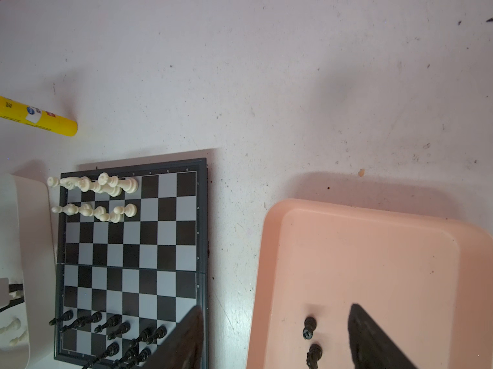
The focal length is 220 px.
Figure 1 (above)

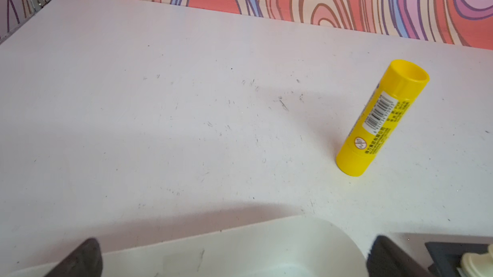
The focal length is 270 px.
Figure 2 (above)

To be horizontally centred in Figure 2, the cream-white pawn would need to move left.
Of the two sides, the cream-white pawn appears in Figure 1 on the left.
